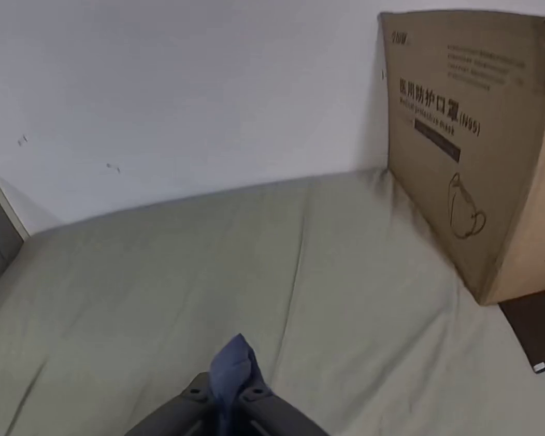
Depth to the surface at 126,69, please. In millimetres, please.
747 millimetres or so.
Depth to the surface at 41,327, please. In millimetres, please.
541 millimetres or so.
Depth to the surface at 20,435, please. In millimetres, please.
302 millimetres or so.
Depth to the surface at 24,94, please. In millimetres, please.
717 millimetres or so.
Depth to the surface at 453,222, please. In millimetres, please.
586 millimetres or so.
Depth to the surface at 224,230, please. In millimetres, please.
774 millimetres or so.
